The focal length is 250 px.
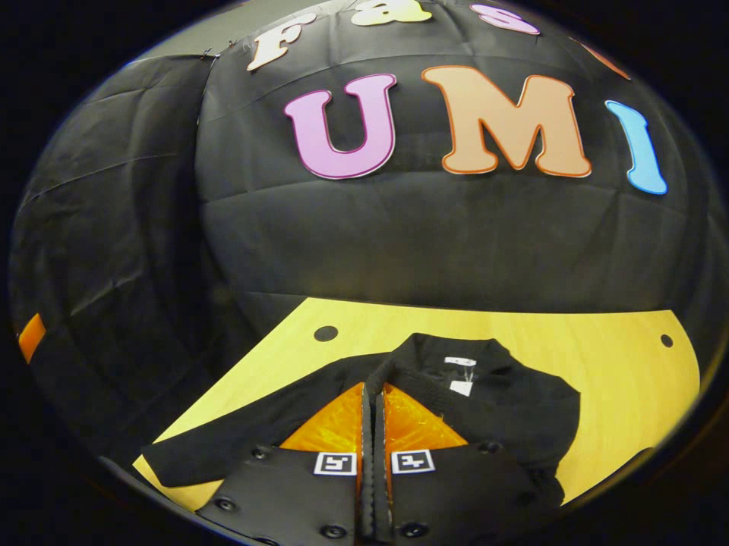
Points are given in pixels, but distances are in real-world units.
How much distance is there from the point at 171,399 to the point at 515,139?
139.3 cm

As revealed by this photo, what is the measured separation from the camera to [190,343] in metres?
0.76

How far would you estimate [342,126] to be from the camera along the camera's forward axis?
513 mm

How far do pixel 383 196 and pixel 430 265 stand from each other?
0.23 m

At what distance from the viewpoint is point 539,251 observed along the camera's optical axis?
0.49 metres

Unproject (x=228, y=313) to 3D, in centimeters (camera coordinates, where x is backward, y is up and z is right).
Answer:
(-96.0, -18.5, -59.1)

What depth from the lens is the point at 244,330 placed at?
100.6 centimetres

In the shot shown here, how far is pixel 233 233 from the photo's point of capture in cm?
76.8

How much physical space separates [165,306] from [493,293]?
103.1 cm

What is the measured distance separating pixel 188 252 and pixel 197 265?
72 mm

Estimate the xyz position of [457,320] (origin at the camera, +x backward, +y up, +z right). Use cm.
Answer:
(-53.5, -11.9, 21.3)

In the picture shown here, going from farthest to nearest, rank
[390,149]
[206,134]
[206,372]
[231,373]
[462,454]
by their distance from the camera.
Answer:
[206,372], [206,134], [390,149], [231,373], [462,454]

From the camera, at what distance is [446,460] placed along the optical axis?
0.05 m

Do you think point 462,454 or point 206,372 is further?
point 206,372

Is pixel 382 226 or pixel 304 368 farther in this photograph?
pixel 382 226

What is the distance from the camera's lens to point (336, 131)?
52.2 cm

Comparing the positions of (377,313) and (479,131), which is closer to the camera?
(479,131)

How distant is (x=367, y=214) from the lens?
60.7 centimetres

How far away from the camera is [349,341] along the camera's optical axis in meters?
0.51

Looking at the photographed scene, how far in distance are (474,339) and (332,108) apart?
685 millimetres

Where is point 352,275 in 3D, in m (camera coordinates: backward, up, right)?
(-0.703, -0.007, -0.033)

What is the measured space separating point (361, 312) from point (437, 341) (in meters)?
0.23

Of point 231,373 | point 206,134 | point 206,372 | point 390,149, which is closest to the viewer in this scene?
point 231,373
